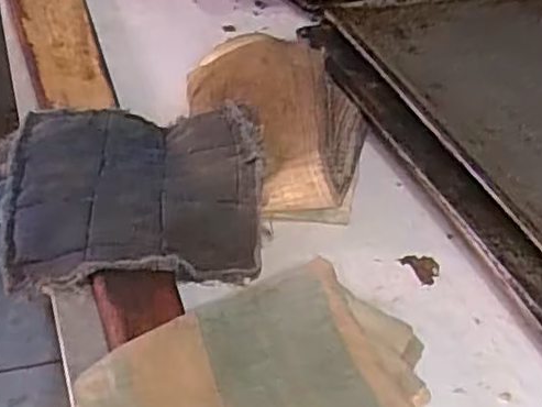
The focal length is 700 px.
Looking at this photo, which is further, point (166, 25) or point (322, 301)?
point (166, 25)

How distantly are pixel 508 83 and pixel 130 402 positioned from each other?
46.1cm

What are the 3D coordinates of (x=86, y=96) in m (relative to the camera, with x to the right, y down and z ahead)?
(-0.154, -0.090, 0.592)

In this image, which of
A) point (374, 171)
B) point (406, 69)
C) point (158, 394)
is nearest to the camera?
point (158, 394)

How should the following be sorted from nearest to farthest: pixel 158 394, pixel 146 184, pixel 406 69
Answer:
pixel 158 394
pixel 146 184
pixel 406 69

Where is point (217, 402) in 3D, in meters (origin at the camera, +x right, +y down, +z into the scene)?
(-0.029, 0.108, 0.384)

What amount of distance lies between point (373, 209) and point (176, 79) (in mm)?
301

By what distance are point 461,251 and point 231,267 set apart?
17.5 cm

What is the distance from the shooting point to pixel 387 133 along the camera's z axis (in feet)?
1.934

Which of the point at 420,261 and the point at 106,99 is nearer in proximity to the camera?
the point at 420,261

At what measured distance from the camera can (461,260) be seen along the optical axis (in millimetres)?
514

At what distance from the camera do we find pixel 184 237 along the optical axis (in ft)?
1.557

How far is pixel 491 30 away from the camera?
73.6 cm

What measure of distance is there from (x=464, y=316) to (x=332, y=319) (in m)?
0.108

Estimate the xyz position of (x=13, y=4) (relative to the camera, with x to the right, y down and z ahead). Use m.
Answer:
(-0.261, -0.201, 0.721)

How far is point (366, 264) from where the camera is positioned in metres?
0.511

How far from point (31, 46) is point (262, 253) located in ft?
1.047

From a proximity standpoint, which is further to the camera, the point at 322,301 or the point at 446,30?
the point at 446,30

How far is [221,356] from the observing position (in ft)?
1.327

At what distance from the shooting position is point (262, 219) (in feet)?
1.698

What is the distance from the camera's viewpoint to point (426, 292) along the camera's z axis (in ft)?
1.626

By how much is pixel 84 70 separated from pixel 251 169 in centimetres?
20.8

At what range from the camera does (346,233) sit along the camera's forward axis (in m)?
0.535
